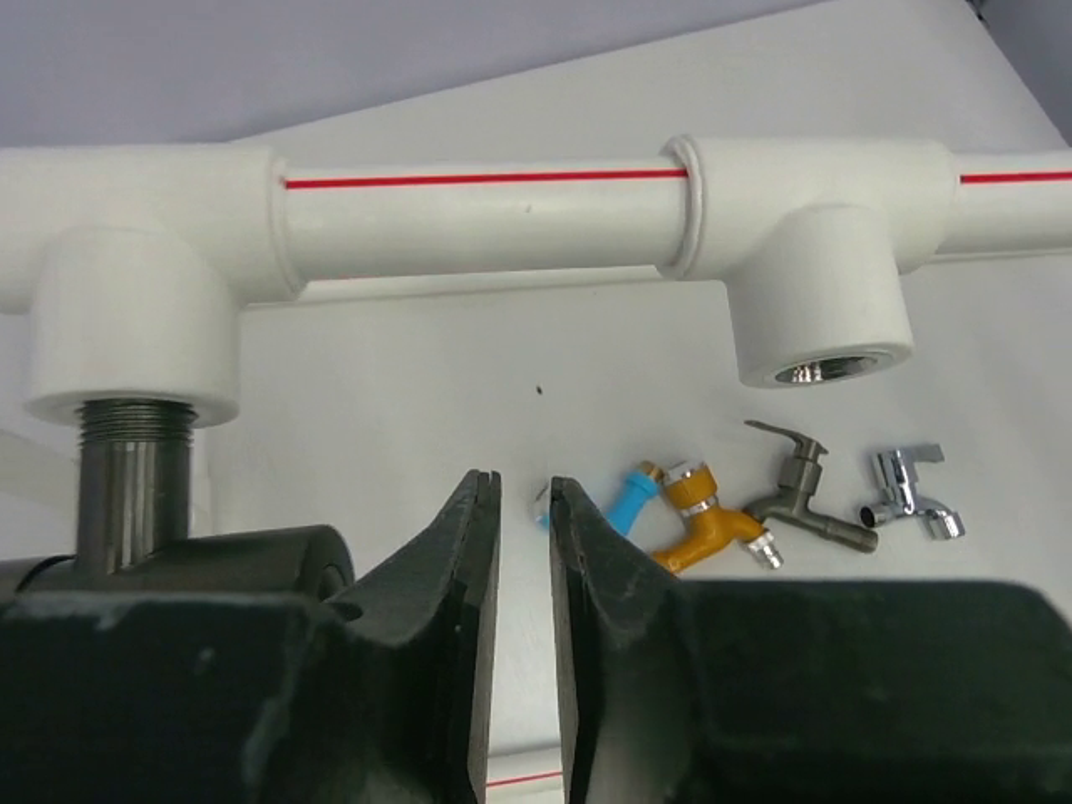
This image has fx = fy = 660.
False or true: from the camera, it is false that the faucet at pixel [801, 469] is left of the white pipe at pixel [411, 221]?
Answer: true
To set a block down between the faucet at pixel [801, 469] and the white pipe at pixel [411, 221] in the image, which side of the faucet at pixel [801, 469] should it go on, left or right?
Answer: left
